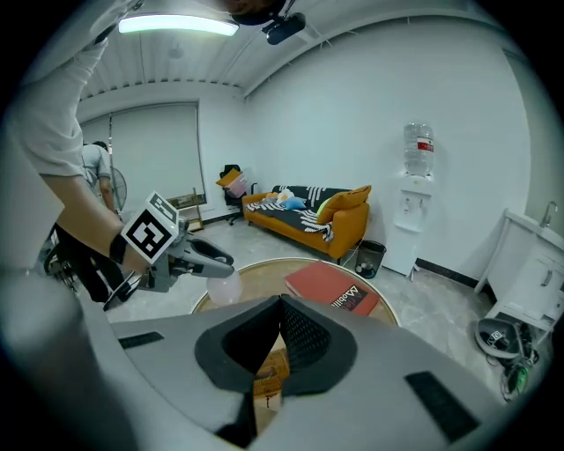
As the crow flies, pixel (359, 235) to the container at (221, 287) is 1.50 metres.
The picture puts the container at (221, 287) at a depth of 0.23 metres.
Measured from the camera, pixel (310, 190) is 1.79 metres away.
